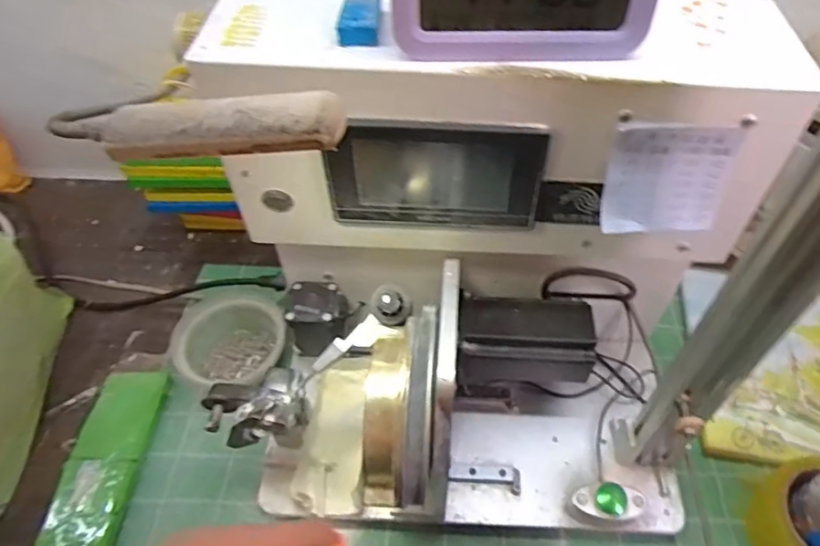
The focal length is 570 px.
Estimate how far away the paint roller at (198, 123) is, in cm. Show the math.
Edges: (53, 132), (346, 115)
Physical size ≈ 11.4 cm
Apparent size = sqrt((346 - 53)^2 + (132 - 115)^2) = 293 px
Depth = focal length * physical size / apparent size = 570 * 11.4 / 293 = 22.2 cm
